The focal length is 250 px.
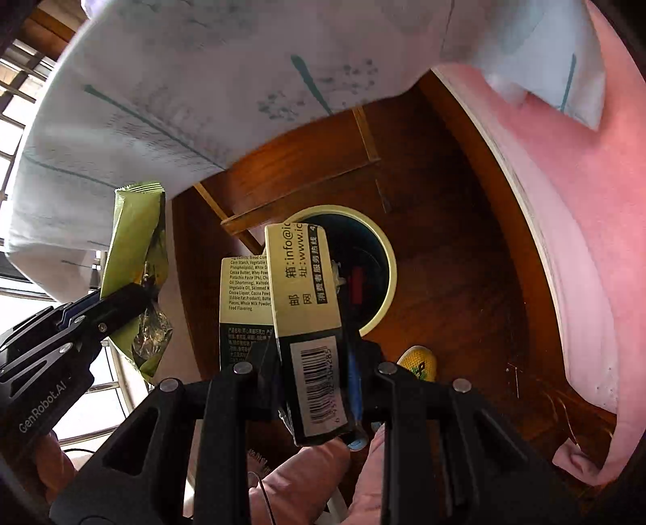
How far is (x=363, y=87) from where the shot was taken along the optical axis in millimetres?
128

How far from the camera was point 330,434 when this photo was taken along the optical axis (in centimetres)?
8.5

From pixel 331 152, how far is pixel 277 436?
37.00 inches

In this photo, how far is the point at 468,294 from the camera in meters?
0.553

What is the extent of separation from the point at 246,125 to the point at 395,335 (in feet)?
1.959

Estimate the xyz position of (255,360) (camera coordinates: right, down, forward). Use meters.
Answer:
(-0.023, 0.040, 0.083)

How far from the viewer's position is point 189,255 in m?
0.813

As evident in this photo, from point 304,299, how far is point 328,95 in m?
0.120

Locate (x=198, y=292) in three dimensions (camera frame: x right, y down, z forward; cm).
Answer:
(-41.6, 13.8, 79.8)

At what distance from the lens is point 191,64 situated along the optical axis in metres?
0.081

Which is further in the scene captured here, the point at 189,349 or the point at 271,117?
the point at 189,349

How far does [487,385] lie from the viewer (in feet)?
1.617

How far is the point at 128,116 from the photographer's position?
93 mm

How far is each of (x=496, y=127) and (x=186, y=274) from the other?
92.2 cm

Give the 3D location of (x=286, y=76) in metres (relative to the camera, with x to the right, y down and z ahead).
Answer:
(-0.016, -0.095, 0.108)

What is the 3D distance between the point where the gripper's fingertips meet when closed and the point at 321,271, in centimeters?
4.0

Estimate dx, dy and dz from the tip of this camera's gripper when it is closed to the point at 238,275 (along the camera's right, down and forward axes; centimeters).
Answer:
(-4.5, -2.4, 0.5)

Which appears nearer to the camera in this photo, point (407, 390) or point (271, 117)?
point (407, 390)

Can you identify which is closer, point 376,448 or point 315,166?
point 376,448

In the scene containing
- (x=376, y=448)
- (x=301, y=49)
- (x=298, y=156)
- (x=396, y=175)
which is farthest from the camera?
(x=298, y=156)

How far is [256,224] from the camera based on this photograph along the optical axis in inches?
22.91

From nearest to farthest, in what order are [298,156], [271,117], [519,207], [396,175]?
[271,117] → [519,207] → [396,175] → [298,156]

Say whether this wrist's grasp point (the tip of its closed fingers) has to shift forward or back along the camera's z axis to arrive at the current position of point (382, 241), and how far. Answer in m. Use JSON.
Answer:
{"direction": "forward", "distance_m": 0.275}

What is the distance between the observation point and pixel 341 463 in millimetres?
418

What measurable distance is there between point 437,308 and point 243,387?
2.007ft

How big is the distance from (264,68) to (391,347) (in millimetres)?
641

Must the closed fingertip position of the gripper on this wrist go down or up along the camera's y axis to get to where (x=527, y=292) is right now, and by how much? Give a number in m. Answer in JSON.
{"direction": "down", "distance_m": 0.047}
